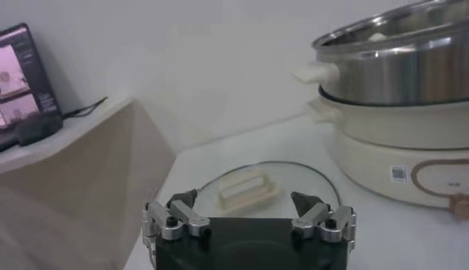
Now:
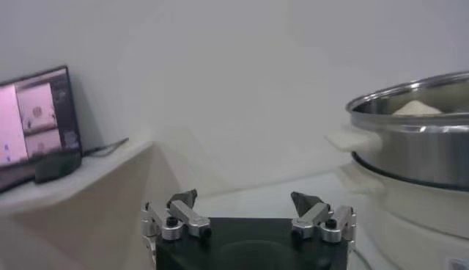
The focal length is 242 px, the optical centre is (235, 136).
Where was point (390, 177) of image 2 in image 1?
[347, 104]
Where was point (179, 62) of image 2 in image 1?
[147, 13]
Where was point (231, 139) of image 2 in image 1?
[210, 90]
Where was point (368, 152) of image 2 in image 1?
[328, 82]
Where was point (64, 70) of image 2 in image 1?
[24, 30]
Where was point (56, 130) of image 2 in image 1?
[30, 95]
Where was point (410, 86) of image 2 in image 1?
[373, 20]
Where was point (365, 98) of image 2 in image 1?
[331, 35]
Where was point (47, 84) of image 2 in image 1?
[9, 47]
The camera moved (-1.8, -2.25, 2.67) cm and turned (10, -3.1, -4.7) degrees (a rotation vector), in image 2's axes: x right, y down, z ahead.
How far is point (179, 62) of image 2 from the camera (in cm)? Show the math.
Same point in image 1: (147, 13)
Lens distortion: small
Corrected for the turn = (147, 13) rotated by (-10, 3.1, 4.7) degrees = (175, 58)
Disparity in x = 175 - 179 = -4 px, too small to triangulate
Depth ≈ 63.3 cm
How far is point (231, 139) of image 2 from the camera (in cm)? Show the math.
Same point in image 1: (210, 90)
Lens distortion: small
Corrected for the turn = (210, 90) rotated by (-10, 3.1, 4.7) degrees = (226, 132)
Disparity in y = 132 - 139 = -7 px, too small to triangulate
Depth ≈ 66.5 cm
